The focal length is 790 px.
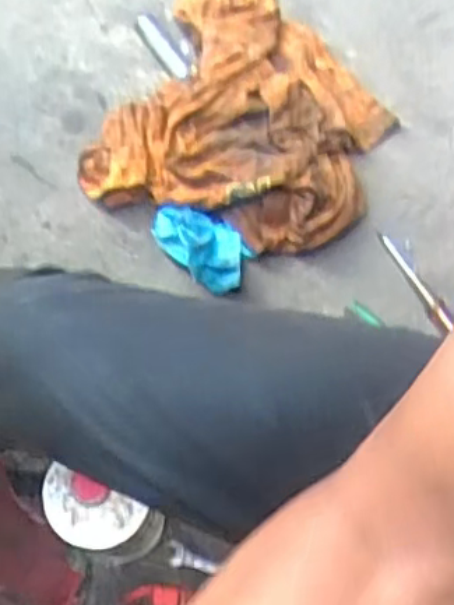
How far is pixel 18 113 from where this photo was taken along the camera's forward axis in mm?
929

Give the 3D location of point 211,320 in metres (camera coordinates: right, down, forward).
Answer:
(-0.009, 0.011, 0.438)

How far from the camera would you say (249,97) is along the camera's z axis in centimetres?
87.7

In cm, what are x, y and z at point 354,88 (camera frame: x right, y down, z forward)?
(14.7, -24.6, 94.5)

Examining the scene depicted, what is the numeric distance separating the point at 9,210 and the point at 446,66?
1.784ft

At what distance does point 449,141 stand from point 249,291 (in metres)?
0.300

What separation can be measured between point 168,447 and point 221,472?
31 millimetres

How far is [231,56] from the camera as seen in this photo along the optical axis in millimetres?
894

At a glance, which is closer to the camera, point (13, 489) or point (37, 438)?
point (37, 438)

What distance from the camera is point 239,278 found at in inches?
32.85

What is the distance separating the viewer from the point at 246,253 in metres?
0.851

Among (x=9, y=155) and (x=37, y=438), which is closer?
(x=37, y=438)

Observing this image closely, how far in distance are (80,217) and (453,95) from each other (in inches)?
18.06

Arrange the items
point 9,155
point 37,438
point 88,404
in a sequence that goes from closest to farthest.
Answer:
point 88,404 → point 37,438 → point 9,155

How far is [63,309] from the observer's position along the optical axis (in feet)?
1.338

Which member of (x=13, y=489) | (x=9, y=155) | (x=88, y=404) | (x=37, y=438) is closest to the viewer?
(x=88, y=404)

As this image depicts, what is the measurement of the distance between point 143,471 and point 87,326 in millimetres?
82

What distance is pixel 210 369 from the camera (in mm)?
411

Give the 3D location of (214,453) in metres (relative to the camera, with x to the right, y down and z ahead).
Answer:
(-0.007, 0.078, 0.403)

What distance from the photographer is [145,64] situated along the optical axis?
0.952 m

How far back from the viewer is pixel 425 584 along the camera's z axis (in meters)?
0.299

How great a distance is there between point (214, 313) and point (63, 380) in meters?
0.097
